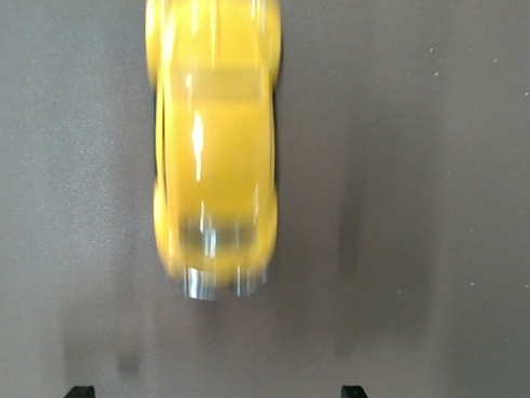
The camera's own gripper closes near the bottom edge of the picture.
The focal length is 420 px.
Using the camera on my hand, how far up or down is the yellow beetle car from where I point, in metres? Leave out the unit. Positive means up.
Answer: 0.096
